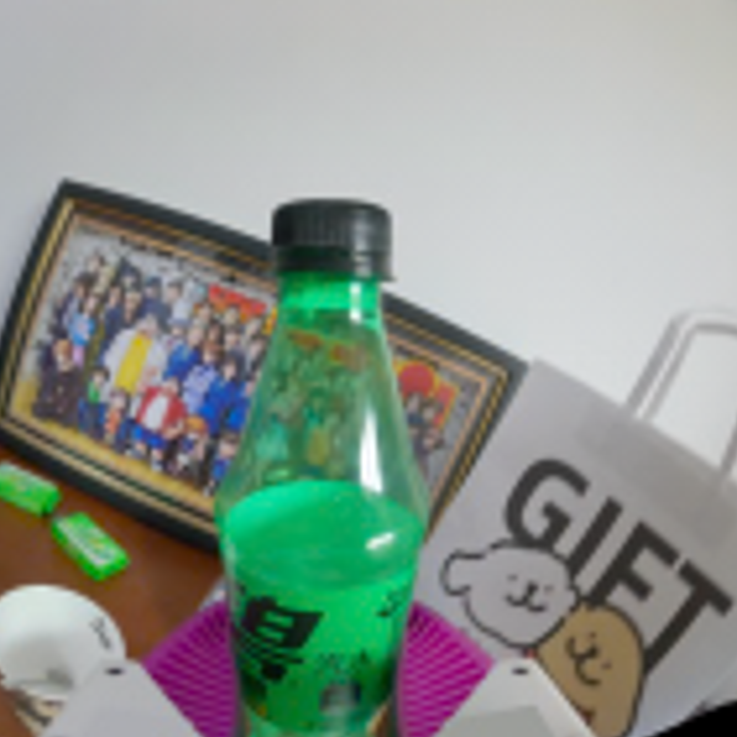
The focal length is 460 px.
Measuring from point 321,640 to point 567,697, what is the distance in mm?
310

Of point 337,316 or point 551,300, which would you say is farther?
point 551,300

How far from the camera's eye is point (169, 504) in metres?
0.479

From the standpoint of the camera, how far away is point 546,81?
0.535 meters

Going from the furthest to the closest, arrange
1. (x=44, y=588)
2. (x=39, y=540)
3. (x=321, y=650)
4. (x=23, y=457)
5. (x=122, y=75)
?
(x=122, y=75), (x=23, y=457), (x=39, y=540), (x=44, y=588), (x=321, y=650)

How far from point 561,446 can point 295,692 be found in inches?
12.24

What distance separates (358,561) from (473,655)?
4.6 cm

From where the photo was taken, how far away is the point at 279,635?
90 mm

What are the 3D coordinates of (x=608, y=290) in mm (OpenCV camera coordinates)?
(347, -120, 586)

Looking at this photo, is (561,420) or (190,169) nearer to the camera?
(561,420)

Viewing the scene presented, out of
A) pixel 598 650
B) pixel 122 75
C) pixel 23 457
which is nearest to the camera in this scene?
pixel 598 650

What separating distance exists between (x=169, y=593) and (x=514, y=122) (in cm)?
71.3

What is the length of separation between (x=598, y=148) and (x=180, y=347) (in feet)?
2.100

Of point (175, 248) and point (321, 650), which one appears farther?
point (175, 248)

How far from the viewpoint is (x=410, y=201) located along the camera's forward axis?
0.547 metres

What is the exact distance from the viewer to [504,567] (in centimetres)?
35.0

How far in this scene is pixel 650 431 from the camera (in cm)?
29.5

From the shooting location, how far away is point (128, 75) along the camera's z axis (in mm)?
480

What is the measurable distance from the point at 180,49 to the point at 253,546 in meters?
0.674

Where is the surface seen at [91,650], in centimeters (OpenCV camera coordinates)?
(-18.2, 18.5, 21.9)

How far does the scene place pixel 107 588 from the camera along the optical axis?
348 millimetres

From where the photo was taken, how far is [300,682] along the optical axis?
0.093 m

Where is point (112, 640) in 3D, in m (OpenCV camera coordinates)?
(-0.161, 0.171, 0.219)
